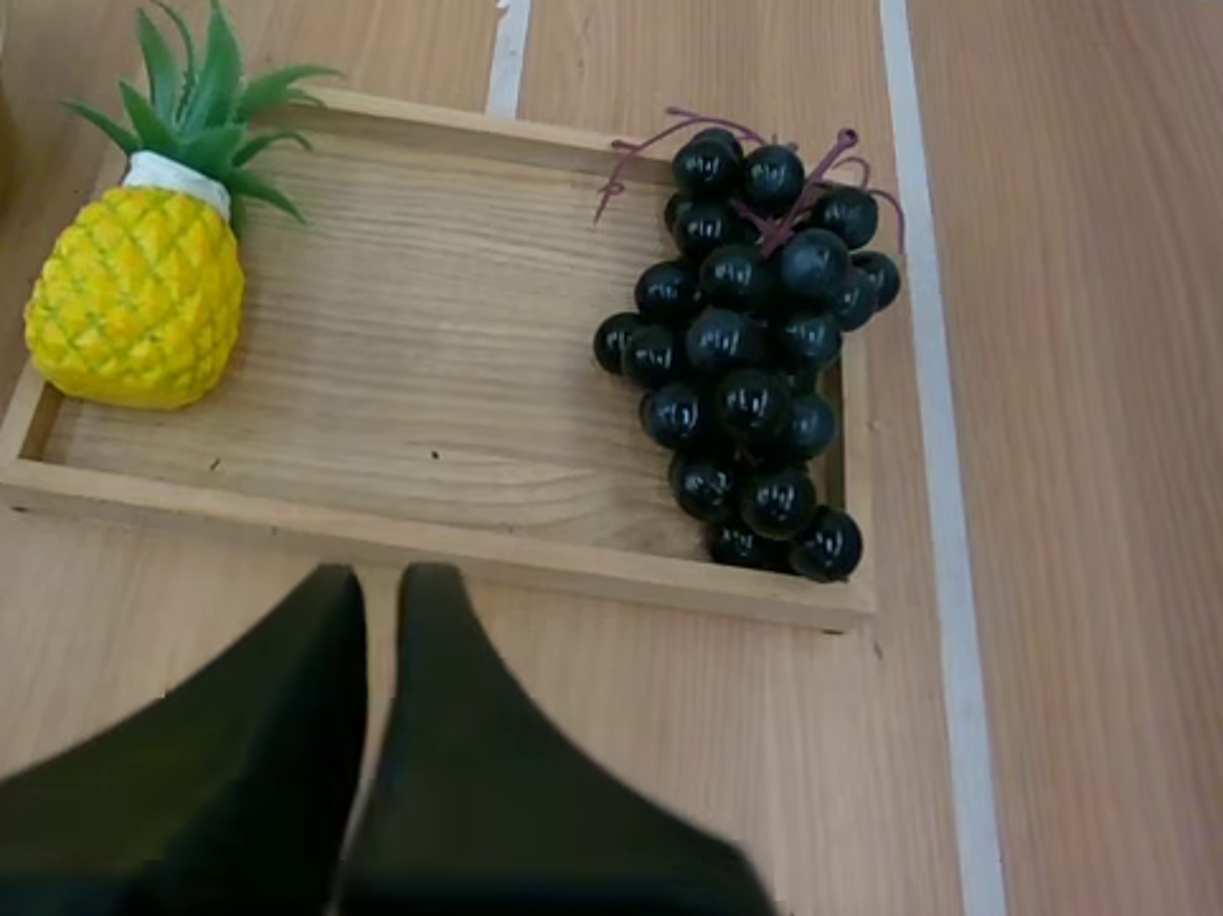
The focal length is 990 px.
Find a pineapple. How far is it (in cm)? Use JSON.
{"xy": [138, 293], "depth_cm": 26.6}
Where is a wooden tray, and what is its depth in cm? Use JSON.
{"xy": [414, 407], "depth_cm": 31.8}
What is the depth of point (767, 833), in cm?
27.7
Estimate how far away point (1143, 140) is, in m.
0.406
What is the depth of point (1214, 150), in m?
0.406
